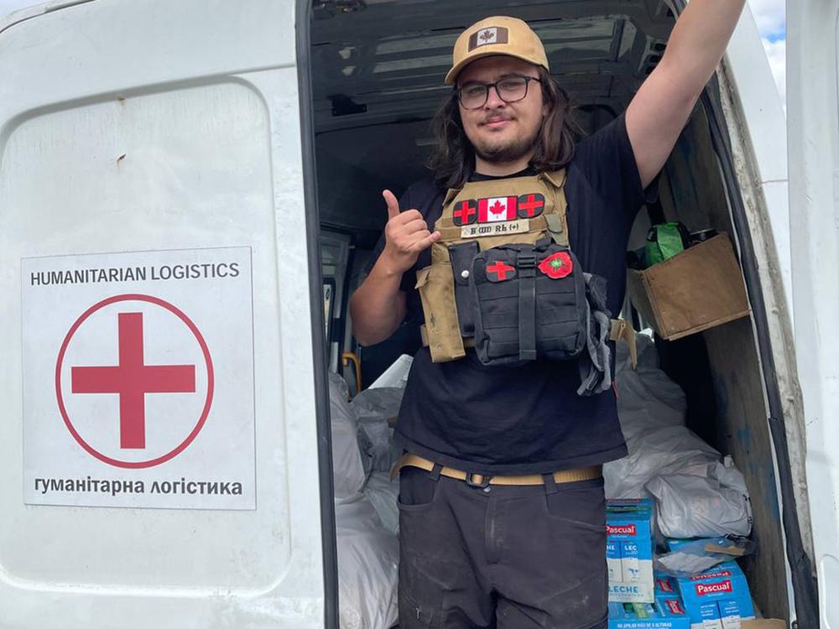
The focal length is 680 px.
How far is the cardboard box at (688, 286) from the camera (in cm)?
183.0
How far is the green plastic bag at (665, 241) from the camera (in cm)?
203.5
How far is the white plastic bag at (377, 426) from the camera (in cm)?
276.4
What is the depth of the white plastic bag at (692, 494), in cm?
212.3
